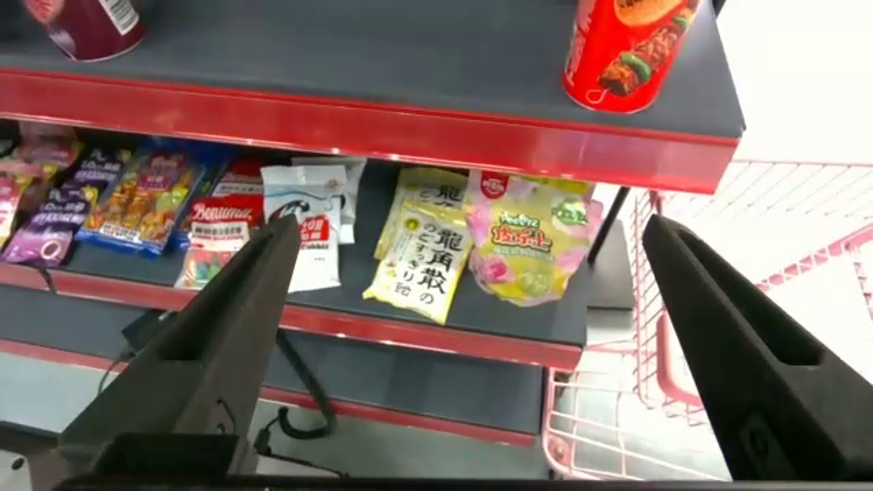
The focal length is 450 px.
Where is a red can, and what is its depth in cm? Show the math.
Location: (629, 32)
Endpoints: (572, 39), (672, 60)
Apparent span = √((672 − 572)² + (60 − 39)²) = 102 px
Actual span ≈ 5.9 cm
Distance from the camera = focal length × actual span / apparent span = 450 × 5.9 / 102 = 26.0 cm
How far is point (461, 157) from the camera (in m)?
0.32
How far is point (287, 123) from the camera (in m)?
0.33
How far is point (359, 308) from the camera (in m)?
0.68
